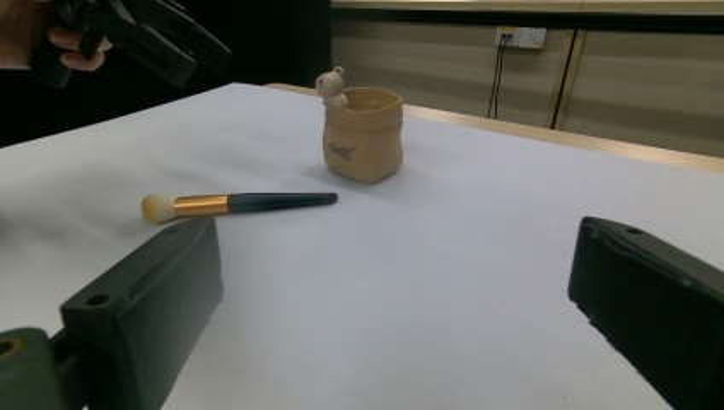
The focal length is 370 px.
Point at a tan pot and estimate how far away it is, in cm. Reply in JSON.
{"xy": [362, 123], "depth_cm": 33.8}
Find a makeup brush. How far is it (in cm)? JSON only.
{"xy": [161, 207], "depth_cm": 31.8}
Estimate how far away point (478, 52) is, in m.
1.465
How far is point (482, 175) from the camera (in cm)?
37.9
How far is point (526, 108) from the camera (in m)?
1.473
